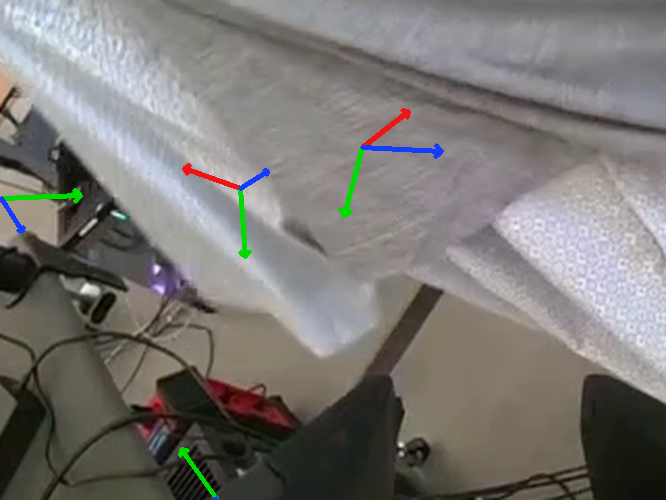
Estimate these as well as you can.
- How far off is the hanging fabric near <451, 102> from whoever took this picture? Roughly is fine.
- 313 mm from the camera.
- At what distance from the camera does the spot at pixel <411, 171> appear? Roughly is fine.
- Around 327 mm.
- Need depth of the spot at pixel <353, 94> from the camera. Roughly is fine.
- The spot at pixel <353, 94> sits about 309 mm away.
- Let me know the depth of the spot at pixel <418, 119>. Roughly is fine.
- That's 316 mm.
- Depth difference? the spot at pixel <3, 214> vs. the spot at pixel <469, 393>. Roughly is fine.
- Close to 1093 mm.
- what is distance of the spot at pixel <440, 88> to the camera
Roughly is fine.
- I'd estimate 305 mm.
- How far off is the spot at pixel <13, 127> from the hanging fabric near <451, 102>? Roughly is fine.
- Just about 2294 mm.
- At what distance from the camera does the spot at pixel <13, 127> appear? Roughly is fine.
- Around 2327 mm.
